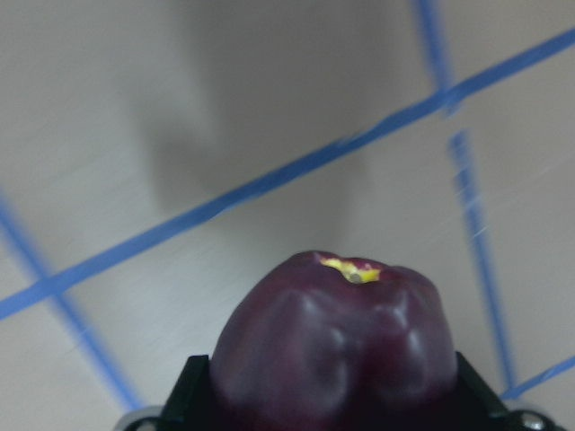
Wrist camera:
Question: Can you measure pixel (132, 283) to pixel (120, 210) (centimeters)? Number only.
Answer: 4.6

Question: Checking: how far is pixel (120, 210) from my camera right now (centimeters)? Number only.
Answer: 22.8

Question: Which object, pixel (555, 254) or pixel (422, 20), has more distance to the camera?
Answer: pixel (555, 254)

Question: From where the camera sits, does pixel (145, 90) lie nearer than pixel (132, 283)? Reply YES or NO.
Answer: YES.

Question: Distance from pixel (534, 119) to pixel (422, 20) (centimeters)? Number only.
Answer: 9.6

